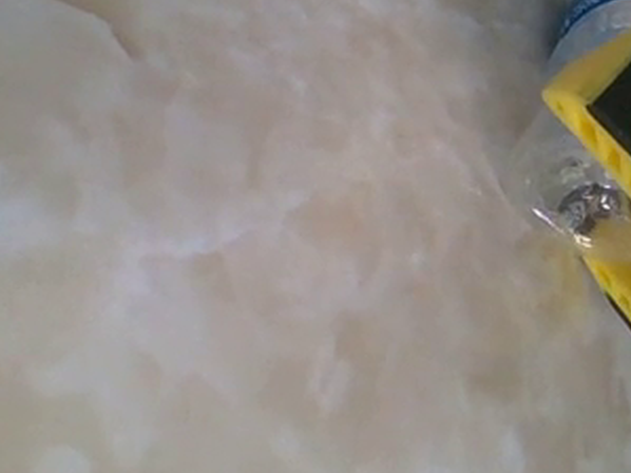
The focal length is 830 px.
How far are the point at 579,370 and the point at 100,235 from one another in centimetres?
19.4

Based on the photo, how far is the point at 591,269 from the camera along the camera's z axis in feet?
0.962

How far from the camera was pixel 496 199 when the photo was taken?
282 mm

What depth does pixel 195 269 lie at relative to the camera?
0.630 ft

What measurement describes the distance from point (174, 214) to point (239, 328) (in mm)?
32

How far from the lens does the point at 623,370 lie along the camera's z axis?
326 mm

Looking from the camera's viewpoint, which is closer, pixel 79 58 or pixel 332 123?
pixel 79 58

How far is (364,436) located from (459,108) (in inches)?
4.44

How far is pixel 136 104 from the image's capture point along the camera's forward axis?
0.186m

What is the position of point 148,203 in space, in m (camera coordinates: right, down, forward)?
(-0.038, -0.007, 0.185)

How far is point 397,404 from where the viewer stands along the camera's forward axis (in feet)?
0.768

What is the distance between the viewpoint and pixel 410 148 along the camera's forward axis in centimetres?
25.4

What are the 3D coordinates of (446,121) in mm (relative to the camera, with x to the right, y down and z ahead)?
(42, -37, 268)

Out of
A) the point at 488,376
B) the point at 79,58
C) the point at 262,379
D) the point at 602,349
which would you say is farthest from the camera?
the point at 602,349

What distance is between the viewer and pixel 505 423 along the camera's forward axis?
26.8 centimetres

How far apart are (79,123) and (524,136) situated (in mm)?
177

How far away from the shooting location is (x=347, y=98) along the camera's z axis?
0.778 feet

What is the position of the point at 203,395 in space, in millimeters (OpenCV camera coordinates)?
(-25, 36, 189)

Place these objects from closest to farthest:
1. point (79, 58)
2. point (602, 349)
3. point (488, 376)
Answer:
point (79, 58)
point (488, 376)
point (602, 349)

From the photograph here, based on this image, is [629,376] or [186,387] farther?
[629,376]

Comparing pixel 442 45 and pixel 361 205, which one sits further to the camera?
pixel 442 45

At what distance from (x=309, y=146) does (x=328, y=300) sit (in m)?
0.041

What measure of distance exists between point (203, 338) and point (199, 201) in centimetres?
3.2
